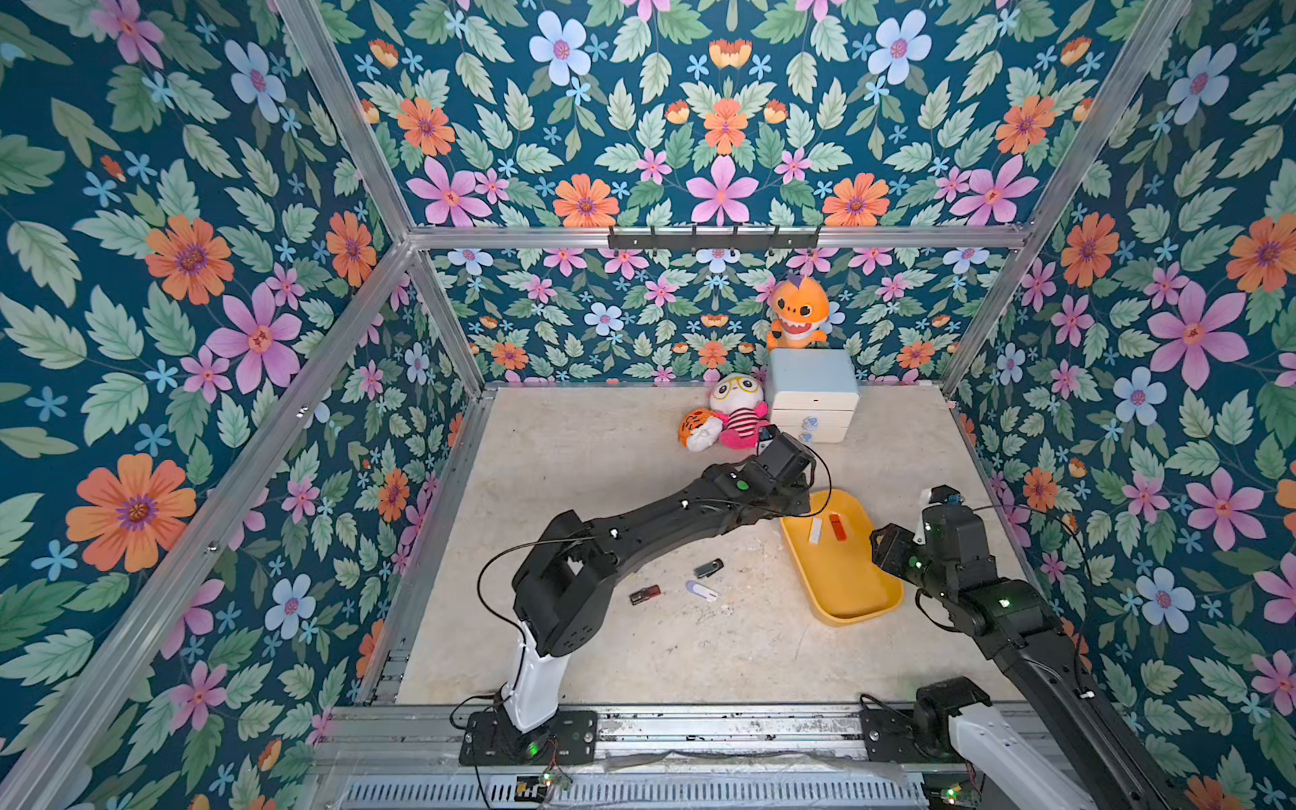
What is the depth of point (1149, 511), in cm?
74.1
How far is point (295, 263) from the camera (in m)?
0.717
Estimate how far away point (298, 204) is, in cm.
71.9
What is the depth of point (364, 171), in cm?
83.9
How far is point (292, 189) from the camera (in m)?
0.709
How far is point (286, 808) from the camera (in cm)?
69.2
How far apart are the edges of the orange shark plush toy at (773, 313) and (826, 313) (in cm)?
10.6
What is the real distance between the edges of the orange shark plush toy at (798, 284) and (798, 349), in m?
0.137
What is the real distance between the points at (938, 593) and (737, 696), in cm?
37.1
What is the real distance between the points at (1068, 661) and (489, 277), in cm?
110.4
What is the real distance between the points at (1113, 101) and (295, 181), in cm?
123.4
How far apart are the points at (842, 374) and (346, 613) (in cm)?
101.1
